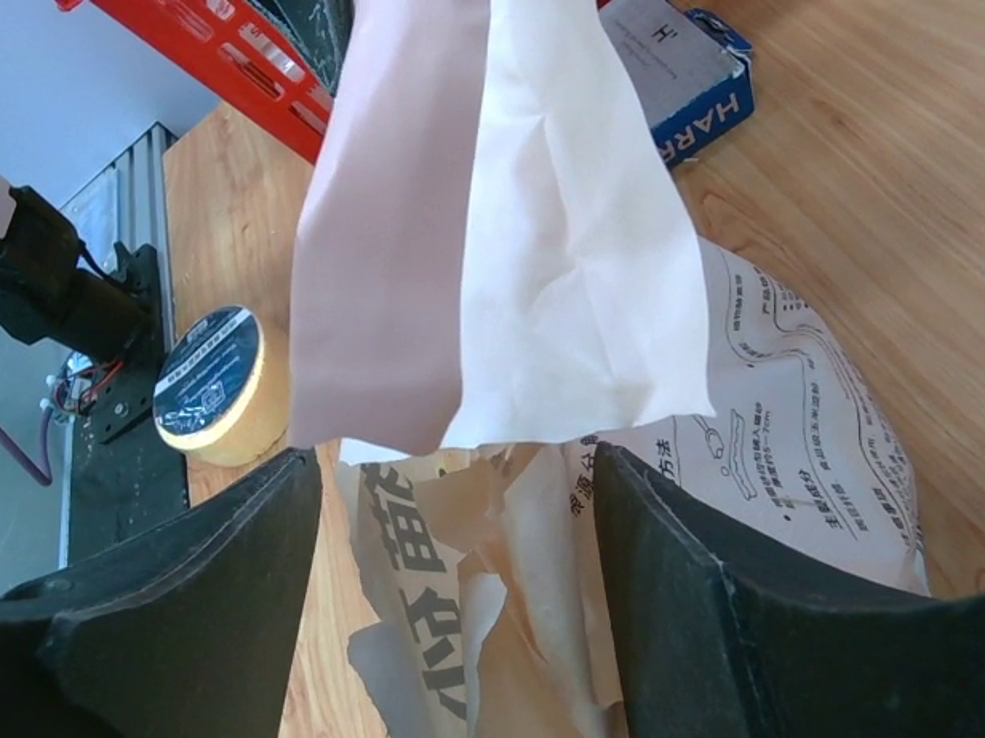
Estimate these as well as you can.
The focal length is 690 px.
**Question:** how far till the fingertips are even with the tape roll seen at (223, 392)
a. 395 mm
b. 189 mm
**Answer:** b. 189 mm

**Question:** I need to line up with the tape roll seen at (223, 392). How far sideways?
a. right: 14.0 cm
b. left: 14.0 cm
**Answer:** b. left: 14.0 cm

